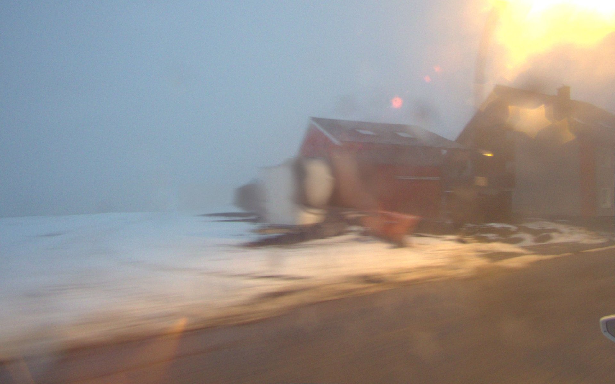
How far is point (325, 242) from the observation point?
31.3 feet

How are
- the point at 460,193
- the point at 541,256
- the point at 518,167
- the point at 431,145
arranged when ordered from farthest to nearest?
the point at 518,167 > the point at 431,145 > the point at 460,193 > the point at 541,256

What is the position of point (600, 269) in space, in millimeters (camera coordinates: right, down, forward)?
(6146, 1535, 6679)

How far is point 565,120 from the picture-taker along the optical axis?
22701 mm

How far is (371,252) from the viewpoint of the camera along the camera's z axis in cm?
757

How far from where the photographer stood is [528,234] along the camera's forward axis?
1390 centimetres

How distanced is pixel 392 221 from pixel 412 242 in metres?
0.75

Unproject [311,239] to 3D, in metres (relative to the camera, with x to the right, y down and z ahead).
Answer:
(0.05, 1.34, 9.68)

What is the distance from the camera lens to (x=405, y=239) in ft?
27.5

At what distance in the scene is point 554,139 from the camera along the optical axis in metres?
23.7

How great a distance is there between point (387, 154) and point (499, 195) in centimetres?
727

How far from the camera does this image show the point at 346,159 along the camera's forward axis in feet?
65.3

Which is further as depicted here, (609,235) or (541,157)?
(541,157)

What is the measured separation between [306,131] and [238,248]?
17.5 meters

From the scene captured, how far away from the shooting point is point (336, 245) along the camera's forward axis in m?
8.91

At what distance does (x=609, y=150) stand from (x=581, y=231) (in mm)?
16223

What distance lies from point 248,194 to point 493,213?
14.0 m

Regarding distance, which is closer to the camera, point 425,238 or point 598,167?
point 425,238

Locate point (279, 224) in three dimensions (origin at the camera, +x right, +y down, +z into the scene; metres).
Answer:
(-0.97, 0.92, 10.02)

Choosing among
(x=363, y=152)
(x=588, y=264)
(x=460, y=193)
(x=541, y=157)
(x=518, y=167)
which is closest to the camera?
(x=588, y=264)

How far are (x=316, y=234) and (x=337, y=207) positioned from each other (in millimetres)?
1144

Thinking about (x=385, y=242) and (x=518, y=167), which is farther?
(x=518, y=167)

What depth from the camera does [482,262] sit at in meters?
6.40
